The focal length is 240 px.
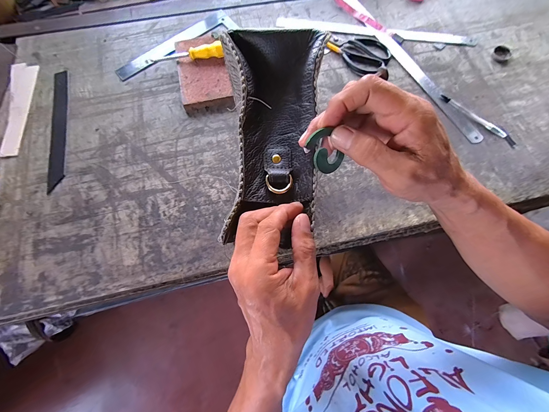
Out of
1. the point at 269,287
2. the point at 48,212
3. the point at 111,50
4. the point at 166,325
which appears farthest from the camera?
the point at 166,325

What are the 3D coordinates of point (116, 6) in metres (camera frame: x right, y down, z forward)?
(-0.423, -0.532, 0.643)

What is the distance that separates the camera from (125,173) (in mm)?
493

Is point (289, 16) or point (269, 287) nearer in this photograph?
point (269, 287)

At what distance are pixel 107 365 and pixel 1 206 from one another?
3.450 ft

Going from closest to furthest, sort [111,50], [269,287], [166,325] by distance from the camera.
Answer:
[269,287], [111,50], [166,325]

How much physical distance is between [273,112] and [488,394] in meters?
0.343

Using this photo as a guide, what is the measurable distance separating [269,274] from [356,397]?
0.241 metres

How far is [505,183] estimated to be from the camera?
476mm

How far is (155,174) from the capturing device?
1.609 ft

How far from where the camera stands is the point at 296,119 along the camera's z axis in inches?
9.34

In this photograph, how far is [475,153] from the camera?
494 mm

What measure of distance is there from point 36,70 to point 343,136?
0.800m

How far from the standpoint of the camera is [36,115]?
0.545 meters

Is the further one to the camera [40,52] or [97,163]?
[40,52]

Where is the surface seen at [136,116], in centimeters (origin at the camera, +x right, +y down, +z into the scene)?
(-30.6, -19.8, 53.4)

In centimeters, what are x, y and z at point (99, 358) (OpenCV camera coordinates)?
(-85.7, 74.4, 117.5)

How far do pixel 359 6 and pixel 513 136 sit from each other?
47.9 centimetres

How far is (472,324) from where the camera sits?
47.92 inches

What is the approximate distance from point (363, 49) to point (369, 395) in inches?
26.21

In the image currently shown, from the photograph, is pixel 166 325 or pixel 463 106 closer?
pixel 463 106

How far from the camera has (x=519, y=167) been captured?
48.5cm

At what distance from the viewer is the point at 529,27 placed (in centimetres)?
60.1
